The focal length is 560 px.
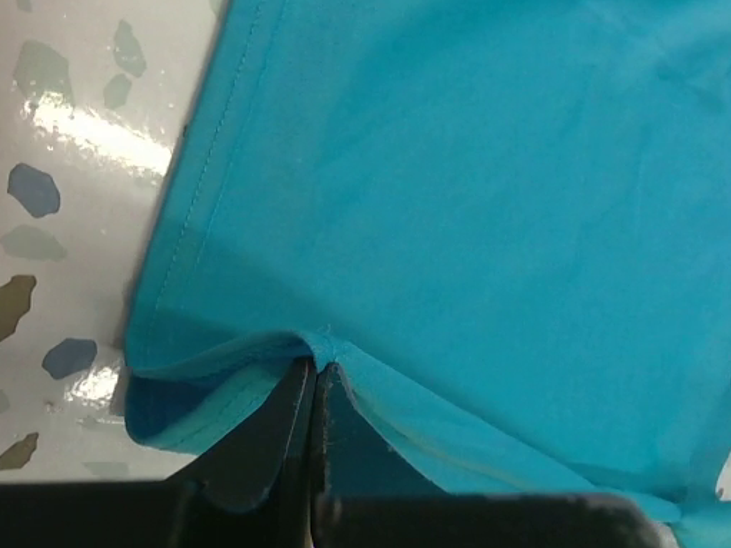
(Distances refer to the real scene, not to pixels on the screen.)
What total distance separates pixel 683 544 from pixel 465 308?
1.084ft

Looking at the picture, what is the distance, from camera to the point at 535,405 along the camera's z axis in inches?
12.92

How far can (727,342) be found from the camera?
0.49 meters

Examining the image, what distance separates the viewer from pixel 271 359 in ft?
0.54

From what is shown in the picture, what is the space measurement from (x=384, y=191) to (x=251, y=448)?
0.16 meters

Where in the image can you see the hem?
[318,339]

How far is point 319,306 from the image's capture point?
223 millimetres

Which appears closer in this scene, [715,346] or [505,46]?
[505,46]

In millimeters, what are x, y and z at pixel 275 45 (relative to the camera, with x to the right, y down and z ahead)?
(-32, -80, 194)

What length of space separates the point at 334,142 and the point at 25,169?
0.11m

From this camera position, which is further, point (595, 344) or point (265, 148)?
point (595, 344)

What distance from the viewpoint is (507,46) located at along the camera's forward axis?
0.27 metres

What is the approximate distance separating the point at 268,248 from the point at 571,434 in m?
0.25

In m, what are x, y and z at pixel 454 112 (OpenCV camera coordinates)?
(0.040, -0.072, 0.251)

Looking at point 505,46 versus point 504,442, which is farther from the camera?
point 504,442

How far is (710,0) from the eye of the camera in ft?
1.19

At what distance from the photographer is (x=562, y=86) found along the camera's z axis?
0.976ft

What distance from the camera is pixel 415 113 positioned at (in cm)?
23.7
